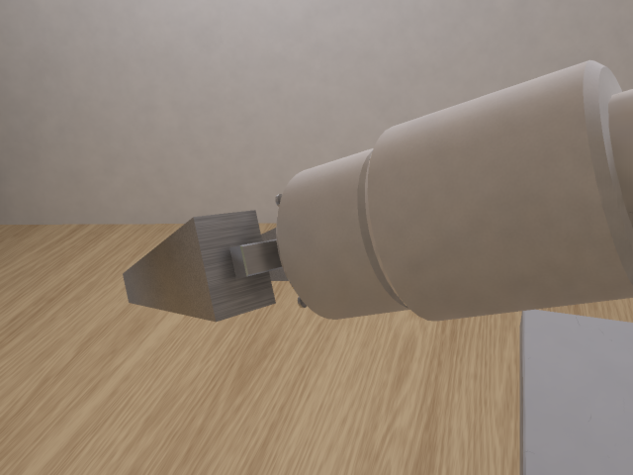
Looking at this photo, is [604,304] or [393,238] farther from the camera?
[604,304]

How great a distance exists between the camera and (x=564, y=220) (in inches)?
6.36

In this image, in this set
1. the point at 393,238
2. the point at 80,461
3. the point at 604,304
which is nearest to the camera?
the point at 393,238

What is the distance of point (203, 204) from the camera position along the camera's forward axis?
2.472 meters

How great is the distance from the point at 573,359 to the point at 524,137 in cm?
59.7

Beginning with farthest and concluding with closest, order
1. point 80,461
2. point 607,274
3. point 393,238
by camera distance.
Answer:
point 80,461 → point 393,238 → point 607,274

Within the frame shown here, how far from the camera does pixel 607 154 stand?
158 mm

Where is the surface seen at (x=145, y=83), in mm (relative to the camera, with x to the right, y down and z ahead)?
(-620, -559, 2263)

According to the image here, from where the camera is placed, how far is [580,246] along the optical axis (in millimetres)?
163

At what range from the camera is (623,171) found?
0.532ft

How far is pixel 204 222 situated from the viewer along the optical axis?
210 mm

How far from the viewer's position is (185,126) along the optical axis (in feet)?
7.648

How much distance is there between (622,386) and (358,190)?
569 millimetres

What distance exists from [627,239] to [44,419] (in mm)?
1606

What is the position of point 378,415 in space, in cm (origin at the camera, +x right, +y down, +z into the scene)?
(15.0, 43.0, 150.9)

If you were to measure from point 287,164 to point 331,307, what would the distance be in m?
2.190

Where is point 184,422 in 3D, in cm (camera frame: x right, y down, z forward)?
(-31.8, 44.4, 149.7)

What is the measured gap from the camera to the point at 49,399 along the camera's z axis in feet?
5.176

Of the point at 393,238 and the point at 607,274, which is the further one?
the point at 393,238

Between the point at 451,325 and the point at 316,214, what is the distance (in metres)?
1.701

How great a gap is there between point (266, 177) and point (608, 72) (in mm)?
2258

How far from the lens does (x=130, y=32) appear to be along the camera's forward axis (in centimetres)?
218.4

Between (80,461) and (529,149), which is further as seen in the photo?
(80,461)
